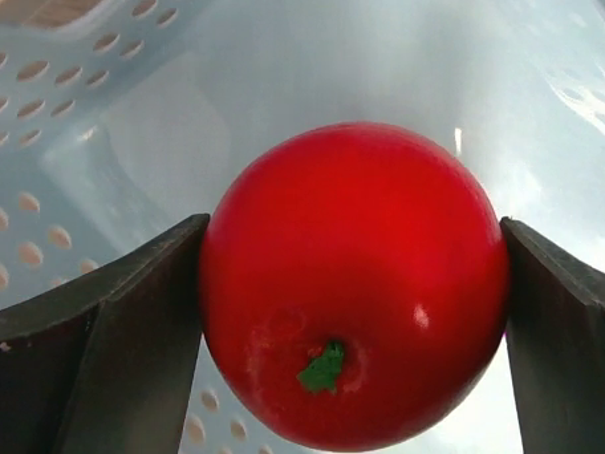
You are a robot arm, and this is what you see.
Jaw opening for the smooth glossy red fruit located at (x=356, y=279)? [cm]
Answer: 6.8
